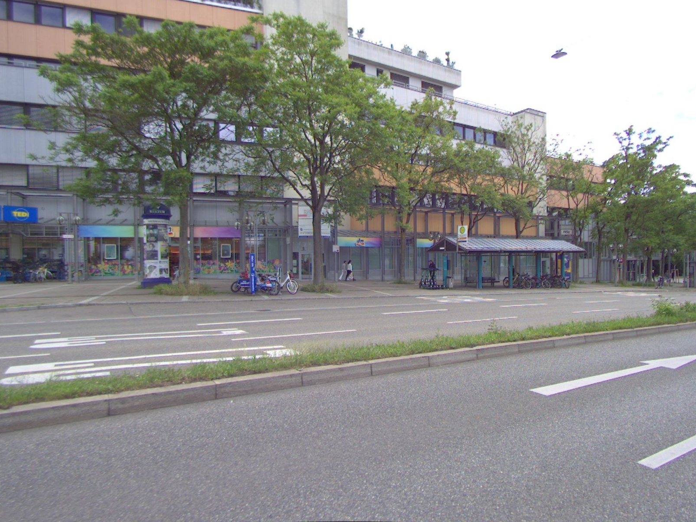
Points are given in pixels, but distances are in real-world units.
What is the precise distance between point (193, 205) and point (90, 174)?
40.9ft

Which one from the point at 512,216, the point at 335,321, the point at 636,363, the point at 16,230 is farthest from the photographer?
the point at 512,216

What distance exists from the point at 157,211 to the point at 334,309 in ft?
40.2

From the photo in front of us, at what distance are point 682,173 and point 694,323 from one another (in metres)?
36.5

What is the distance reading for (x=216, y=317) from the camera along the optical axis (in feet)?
39.3

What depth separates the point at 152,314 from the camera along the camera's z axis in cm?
1300

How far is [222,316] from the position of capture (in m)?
12.4

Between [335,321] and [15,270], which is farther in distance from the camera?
[15,270]

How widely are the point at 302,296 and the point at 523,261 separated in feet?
118

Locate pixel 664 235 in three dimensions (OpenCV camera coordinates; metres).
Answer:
(31.73, -2.40, 42.87)

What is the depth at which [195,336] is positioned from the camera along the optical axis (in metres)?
8.73

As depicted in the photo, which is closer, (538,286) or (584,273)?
(538,286)

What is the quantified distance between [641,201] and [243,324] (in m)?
39.2

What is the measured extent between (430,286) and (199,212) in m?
17.2

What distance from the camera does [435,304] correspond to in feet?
54.5

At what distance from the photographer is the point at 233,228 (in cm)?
2947

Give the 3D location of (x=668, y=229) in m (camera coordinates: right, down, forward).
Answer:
(30.49, -2.90, 40.59)

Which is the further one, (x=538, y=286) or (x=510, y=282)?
(x=510, y=282)

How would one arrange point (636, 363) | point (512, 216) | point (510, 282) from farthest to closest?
point (512, 216) > point (510, 282) > point (636, 363)

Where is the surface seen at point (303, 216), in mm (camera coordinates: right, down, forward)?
(-3157, -3014, 30396)

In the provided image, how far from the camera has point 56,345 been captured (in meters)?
7.58

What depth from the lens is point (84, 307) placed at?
1391 cm

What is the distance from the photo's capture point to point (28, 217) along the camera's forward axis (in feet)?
83.0
